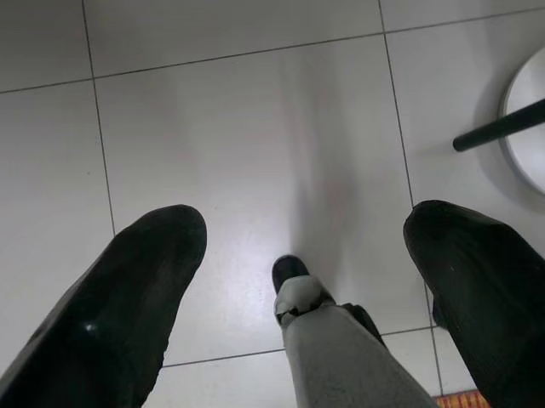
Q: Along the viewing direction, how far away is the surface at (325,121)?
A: 658 millimetres
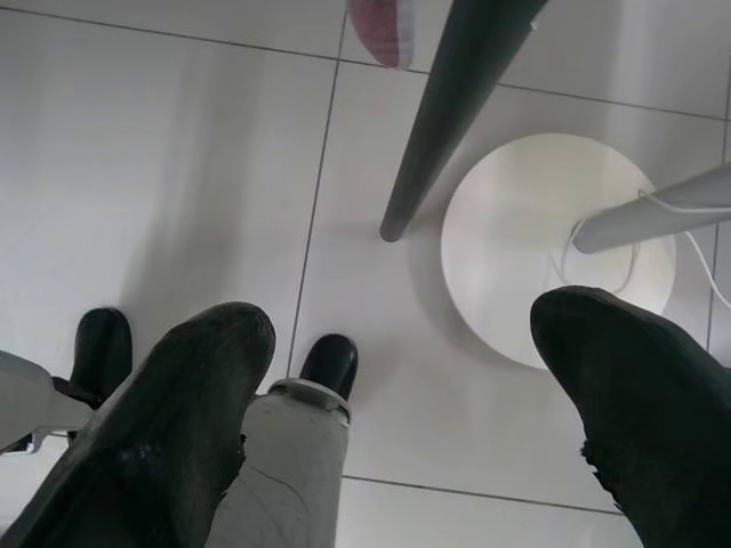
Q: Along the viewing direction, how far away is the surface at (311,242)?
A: 637 millimetres
